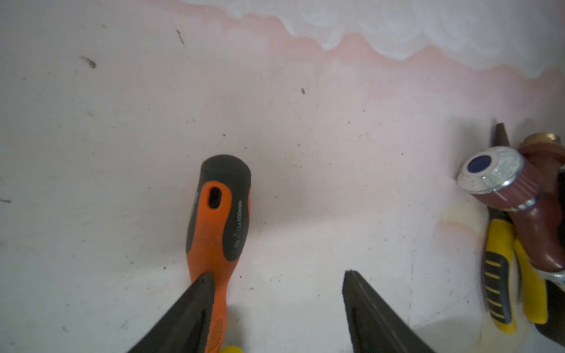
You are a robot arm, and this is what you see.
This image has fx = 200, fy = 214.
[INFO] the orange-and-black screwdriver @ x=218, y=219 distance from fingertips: 1.6 inches
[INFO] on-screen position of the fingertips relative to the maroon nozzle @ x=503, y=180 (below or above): below
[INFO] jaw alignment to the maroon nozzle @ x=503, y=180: right by 5.9 inches, up by 0.9 inches
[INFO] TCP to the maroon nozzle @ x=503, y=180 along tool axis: 2.1 inches
